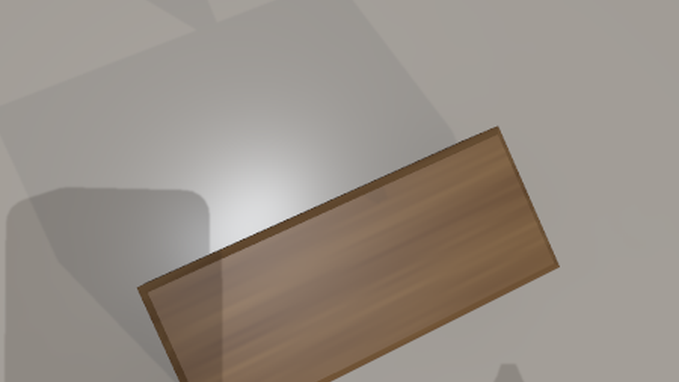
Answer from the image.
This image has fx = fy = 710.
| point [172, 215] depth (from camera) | 0.140 m |
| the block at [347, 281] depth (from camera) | 0.124 m |
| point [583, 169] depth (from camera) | 0.157 m |
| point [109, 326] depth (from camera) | 0.137 m |
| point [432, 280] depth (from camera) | 0.127 m |
